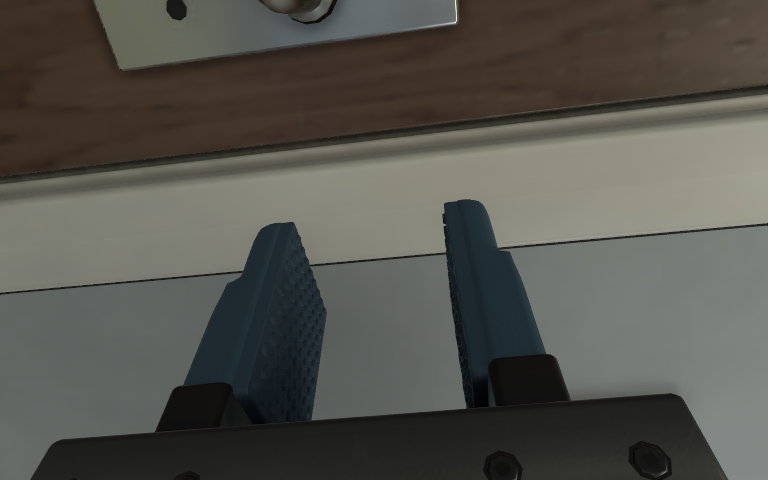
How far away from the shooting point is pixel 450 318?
240 millimetres

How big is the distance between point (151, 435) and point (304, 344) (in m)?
0.050

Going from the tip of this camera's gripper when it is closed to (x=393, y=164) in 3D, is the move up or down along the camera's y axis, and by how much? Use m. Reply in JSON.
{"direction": "up", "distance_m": 0.041}

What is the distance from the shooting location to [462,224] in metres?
0.107

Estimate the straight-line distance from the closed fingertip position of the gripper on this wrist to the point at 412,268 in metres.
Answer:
0.097

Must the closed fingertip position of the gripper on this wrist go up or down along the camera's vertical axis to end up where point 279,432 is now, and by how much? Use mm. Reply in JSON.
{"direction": "down", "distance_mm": 22}

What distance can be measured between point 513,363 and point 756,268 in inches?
8.42

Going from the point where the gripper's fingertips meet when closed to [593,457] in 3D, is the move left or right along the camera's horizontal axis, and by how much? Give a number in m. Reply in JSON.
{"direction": "right", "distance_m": 0.028}

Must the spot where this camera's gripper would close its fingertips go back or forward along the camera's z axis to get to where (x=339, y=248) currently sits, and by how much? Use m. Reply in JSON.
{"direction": "forward", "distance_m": 0.092}

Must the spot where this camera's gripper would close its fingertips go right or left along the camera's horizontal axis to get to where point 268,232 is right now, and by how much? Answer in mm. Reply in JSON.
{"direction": "left", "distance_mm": 29}

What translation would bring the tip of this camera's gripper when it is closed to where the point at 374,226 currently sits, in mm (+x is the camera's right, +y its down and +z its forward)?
(-3, -13, 85)

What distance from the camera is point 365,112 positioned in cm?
20.7

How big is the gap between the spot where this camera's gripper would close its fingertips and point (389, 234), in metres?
0.088

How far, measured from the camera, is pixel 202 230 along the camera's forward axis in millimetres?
222

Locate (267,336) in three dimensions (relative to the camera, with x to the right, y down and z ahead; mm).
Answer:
(-24, 20, 94)

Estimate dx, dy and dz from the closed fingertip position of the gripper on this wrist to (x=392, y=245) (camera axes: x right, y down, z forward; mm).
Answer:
(6, -4, 90)

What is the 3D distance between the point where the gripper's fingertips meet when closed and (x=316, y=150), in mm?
102

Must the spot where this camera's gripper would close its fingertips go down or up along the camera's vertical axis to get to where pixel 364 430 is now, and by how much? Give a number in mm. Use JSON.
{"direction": "down", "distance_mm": 20}

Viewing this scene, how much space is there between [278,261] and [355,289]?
0.419ft

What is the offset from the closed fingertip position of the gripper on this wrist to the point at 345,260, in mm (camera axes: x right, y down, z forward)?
(-18, 4, 96)
